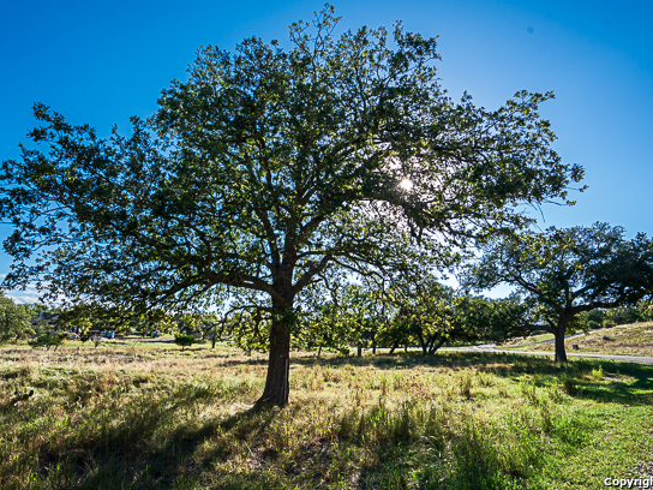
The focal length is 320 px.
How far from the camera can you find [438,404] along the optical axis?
12.2m

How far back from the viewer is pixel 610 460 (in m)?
6.21

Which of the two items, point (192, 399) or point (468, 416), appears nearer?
point (468, 416)

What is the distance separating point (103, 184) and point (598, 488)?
11104mm

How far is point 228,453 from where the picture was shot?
7.35m

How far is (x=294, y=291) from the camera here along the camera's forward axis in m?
11.5

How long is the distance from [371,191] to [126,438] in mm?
8351

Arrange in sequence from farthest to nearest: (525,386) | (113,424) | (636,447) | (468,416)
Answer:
(525,386), (468,416), (113,424), (636,447)

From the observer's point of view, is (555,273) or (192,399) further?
(555,273)

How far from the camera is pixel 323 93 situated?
10263 mm

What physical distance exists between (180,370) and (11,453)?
13.3 meters

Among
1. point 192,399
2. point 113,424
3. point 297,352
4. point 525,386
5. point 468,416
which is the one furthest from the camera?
point 297,352

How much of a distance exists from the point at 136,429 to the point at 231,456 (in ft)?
9.33

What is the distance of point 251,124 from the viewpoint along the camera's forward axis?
1020 cm

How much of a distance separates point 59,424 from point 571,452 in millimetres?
11948

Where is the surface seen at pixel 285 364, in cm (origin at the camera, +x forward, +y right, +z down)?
(1151, -152, 429)

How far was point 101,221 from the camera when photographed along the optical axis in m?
7.75

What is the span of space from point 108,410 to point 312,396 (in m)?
7.05

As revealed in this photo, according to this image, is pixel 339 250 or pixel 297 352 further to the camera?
pixel 297 352

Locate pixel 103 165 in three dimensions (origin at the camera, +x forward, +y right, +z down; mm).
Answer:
(8073, -5778, -2073)

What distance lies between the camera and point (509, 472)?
19.9ft

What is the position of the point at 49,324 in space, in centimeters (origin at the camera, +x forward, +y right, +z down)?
(879, -789, 226)

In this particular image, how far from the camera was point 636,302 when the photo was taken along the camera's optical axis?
24872mm
